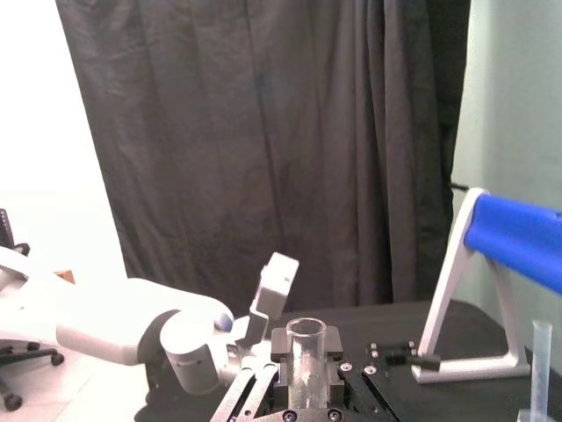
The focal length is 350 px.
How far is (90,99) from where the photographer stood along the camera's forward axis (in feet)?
4.08

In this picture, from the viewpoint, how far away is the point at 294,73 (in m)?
1.10

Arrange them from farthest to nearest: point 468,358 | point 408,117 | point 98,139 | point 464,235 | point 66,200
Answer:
point 66,200
point 98,139
point 408,117
point 468,358
point 464,235

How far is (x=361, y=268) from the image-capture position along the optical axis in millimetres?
1020

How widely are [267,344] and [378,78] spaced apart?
0.75 metres

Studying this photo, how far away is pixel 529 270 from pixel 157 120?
1.19 meters

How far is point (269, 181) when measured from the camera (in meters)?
1.19

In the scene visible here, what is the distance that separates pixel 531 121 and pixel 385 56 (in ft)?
1.35

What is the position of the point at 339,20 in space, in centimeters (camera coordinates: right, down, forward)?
(16.4, -58.4, 102.3)

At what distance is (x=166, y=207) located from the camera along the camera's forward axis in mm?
1284

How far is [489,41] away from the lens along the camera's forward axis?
997 mm

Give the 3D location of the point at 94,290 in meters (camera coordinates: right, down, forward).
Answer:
(-0.243, 0.095, 0.439)

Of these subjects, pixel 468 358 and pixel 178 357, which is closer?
pixel 178 357

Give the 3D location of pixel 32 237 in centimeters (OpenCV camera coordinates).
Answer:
(-168.9, 14.2, 229.2)

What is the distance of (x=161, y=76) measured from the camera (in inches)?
46.48

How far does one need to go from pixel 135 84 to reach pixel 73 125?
114.9 cm

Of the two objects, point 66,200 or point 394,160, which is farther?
point 66,200

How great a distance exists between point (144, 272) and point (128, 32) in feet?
2.83

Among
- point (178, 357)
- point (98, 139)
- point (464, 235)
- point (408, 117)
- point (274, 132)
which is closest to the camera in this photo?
point (178, 357)

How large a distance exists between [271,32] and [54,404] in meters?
1.80

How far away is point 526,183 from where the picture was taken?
35.51 inches

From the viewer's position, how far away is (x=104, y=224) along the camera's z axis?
2.19m
